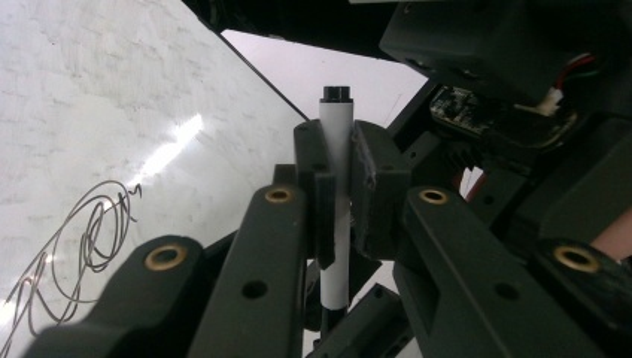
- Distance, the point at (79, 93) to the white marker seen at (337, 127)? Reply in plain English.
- Around 0.165 m, point to point.
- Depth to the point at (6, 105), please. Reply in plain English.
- Roughly 0.164 m.
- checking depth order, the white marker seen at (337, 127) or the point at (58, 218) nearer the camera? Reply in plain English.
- The white marker seen at (337, 127) is nearer the lens.
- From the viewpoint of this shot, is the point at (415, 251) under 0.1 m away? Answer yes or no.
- yes
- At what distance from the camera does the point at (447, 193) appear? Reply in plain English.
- Maybe 0.081 m.
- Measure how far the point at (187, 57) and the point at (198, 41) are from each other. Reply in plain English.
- Straight line: 0.019 m.
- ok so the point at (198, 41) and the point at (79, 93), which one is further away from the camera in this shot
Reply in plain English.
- The point at (198, 41), I'd say.
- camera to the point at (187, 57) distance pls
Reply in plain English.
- I'd say 0.225 m.
